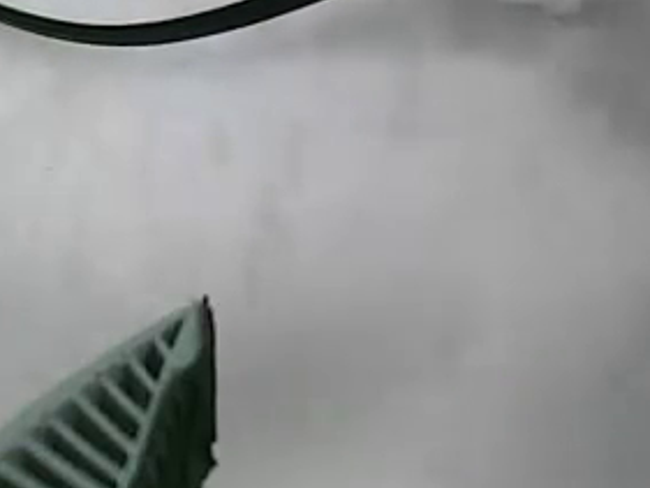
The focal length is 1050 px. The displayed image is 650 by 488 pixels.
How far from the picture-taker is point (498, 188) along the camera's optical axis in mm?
174

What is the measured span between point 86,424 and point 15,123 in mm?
90

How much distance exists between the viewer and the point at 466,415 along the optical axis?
0.551ft

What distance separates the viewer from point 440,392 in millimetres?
169

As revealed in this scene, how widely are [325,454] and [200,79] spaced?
65mm

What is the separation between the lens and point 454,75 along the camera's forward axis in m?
0.177

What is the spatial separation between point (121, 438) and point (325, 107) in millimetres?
86

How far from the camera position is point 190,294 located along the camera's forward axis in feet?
0.568

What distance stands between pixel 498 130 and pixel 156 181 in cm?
5.8

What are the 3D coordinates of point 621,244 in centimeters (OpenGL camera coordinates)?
(4.7, 0.0, -17.1)

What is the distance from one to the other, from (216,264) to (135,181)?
20 mm

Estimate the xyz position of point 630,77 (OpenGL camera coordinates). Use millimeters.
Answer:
(50, 28, -176)

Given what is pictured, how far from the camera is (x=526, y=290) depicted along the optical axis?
0.171m

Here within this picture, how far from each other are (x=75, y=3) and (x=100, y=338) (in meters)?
0.060

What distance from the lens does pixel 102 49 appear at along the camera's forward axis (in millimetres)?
181

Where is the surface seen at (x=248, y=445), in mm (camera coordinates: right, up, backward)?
(-12, -31, -169)

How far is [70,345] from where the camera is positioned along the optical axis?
173mm

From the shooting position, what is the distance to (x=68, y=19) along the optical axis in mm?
183
